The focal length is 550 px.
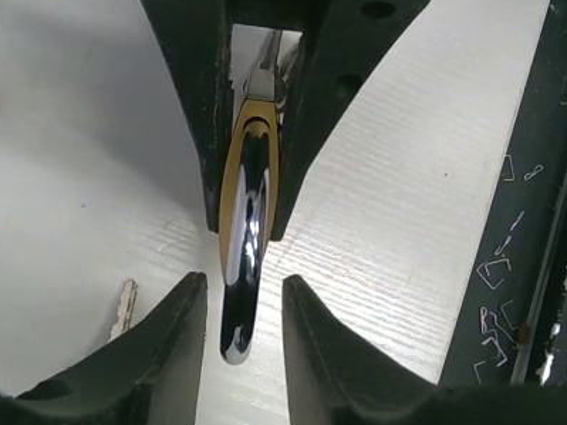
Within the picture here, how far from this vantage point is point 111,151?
0.227 m

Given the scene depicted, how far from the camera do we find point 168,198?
229 millimetres

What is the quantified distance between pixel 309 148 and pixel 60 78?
120 millimetres

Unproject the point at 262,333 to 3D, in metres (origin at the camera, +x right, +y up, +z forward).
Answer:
(-0.009, -0.050, 0.227)

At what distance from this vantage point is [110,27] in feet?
0.774

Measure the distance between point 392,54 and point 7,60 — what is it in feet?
0.560

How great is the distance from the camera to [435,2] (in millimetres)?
271

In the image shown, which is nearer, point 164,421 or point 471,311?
point 164,421

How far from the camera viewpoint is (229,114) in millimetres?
182

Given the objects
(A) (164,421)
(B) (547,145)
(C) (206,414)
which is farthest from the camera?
(B) (547,145)

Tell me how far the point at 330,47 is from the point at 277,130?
0.036 meters

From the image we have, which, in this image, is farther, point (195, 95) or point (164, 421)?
point (195, 95)

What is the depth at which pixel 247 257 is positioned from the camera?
12.4 cm

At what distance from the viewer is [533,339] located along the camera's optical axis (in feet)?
0.862

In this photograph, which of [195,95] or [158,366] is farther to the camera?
[195,95]

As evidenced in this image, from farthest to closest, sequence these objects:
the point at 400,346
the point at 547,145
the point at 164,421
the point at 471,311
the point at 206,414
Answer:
the point at 547,145 → the point at 471,311 → the point at 400,346 → the point at 206,414 → the point at 164,421

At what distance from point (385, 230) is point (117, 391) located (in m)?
0.187

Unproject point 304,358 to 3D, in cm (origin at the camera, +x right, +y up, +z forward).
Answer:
(0.3, -2.4, 9.3)

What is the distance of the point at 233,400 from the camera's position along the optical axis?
0.221m

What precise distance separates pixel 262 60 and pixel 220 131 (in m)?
0.084

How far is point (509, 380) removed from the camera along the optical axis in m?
0.263

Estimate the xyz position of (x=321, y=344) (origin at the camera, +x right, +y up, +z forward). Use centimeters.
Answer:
(0.6, -2.3, 9.5)
